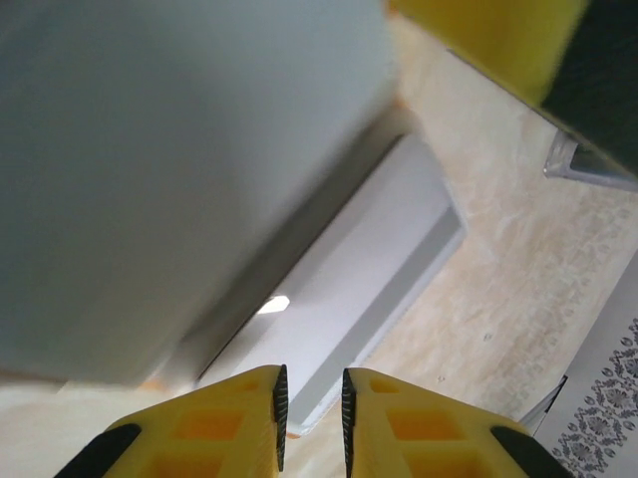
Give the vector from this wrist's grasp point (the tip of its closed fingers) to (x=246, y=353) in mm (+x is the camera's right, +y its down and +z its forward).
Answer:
(-20, -3, 18)

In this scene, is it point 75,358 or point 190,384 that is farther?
point 190,384

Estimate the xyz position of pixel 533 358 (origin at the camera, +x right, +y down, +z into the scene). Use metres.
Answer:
(0.232, 0.121, 0.407)

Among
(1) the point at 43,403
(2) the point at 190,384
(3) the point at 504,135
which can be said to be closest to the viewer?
(1) the point at 43,403

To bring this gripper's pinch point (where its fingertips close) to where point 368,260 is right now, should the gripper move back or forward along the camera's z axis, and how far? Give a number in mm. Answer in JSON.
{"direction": "forward", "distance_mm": 25}

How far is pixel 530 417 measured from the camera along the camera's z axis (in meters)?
0.58

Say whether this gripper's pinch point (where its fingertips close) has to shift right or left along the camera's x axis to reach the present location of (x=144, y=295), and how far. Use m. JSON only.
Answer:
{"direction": "left", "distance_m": 0.040}

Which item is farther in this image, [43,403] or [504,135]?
[504,135]

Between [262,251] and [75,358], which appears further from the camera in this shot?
[262,251]

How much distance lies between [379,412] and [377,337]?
0.06 metres

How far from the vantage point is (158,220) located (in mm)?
85

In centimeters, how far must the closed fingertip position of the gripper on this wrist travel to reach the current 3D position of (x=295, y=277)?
3.0

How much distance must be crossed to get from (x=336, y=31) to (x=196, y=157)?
0.04 metres

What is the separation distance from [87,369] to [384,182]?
0.09m

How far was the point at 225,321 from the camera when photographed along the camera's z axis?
0.11 meters

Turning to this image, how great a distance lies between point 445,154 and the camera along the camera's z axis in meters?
0.14

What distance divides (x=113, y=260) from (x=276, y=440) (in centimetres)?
5.2

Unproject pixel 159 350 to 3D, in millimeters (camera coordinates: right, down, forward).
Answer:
(-39, 28, 100)

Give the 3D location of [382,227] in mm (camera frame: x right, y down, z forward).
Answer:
(21, -4, 116)

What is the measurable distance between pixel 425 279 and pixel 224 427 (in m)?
0.09

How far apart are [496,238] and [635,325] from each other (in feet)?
1.81

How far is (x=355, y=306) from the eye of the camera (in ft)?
0.40

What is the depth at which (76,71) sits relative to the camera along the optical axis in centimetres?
6.5

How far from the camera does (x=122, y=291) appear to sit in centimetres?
8.7

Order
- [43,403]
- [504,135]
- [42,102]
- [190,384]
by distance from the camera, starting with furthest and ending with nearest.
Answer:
[504,135], [190,384], [43,403], [42,102]

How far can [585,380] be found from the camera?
63.7cm

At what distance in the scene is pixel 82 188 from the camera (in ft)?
0.24
